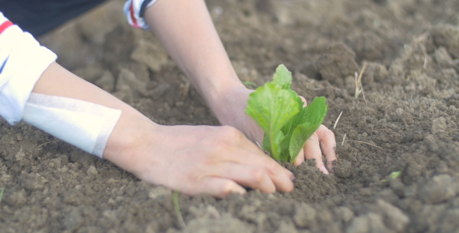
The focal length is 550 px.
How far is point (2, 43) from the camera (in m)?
0.530
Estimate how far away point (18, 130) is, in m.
0.647
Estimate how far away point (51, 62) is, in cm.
55.1
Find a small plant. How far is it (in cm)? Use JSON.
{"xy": [285, 116], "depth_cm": 52.7}
